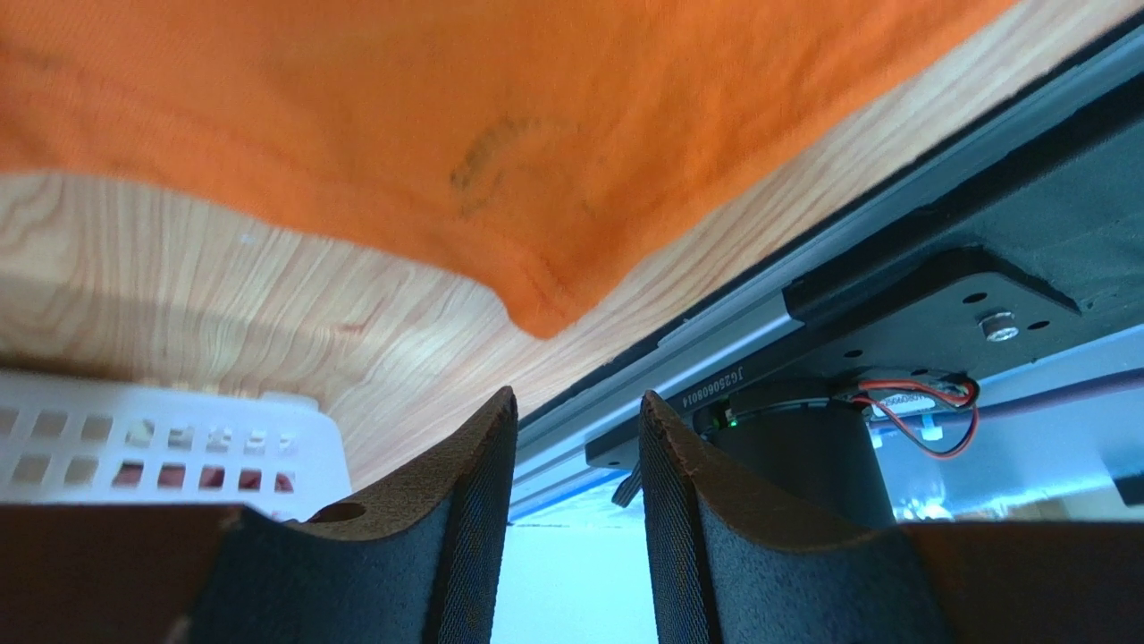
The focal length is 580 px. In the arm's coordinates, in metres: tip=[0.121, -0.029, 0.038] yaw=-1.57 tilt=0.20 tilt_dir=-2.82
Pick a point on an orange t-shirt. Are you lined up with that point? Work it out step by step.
Orange t-shirt: pixel (506, 139)
Where the gripper would land: (572, 318)
Error right in the picture ≈ -0.012 m
Error up in the picture ≈ 0.060 m
Picture right, in the arm's axes = (cos(yaw), sin(yaw)) = (cos(-1.57), sin(-1.57)) = (0.001, -1.000)
Picture up, in the arm's axes = (-sin(yaw), cos(yaw)) = (1.000, 0.001)
Move = error right * picture right + error up * picture up = -0.012 * (0.001, -1.000) + 0.060 * (1.000, 0.001) = (0.060, 0.012) m
Target = tip + move = (0.121, -0.029) + (0.060, 0.012) = (0.181, -0.017) m
Distance to move = sqrt(0.060^2 + 0.012^2) = 0.061 m
Lined up (within 0.02 m)? 0.061 >= 0.02, so no
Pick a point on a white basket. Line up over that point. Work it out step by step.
White basket: pixel (105, 441)
Where the gripper would land: (572, 318)
Error right in the picture ≈ -0.140 m
Error up in the picture ≈ -0.025 m
Picture right, in the arm's axes = (cos(yaw), sin(yaw)) = (cos(-1.57), sin(-1.57)) = (0.001, -1.000)
Picture up, in the arm's axes = (-sin(yaw), cos(yaw)) = (1.000, 0.001)
Move = error right * picture right + error up * picture up = -0.140 * (0.001, -1.000) + (-0.025) * (1.000, 0.001) = (-0.025, 0.140) m
Target = tip + move = (0.121, -0.029) + (-0.025, 0.140) = (0.096, 0.111) m
Distance to move = sqrt((-0.025)^2 + 0.140^2) = 0.142 m
Lined up before moving (within 0.02 m)? 0.142 >= 0.02, so no
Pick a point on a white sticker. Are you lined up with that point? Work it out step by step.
White sticker: pixel (904, 403)
Where the gripper would land: (572, 318)
Error right in the picture ≈ 0.132 m
Error up in the picture ≈ -0.077 m
Picture right, in the arm's axes = (cos(yaw), sin(yaw)) = (cos(-1.57), sin(-1.57)) = (0.001, -1.000)
Picture up, in the arm's axes = (-sin(yaw), cos(yaw)) = (1.000, 0.001)
Move = error right * picture right + error up * picture up = 0.132 * (0.001, -1.000) + (-0.077) * (1.000, 0.001) = (-0.077, -0.132) m
Target = tip + move = (0.121, -0.029) + (-0.077, -0.132) = (0.044, -0.161) m
Distance to move = sqrt((-0.077)^2 + (-0.132)^2) = 0.153 m
Lined up (within 0.02 m)? 0.153 >= 0.02, so no
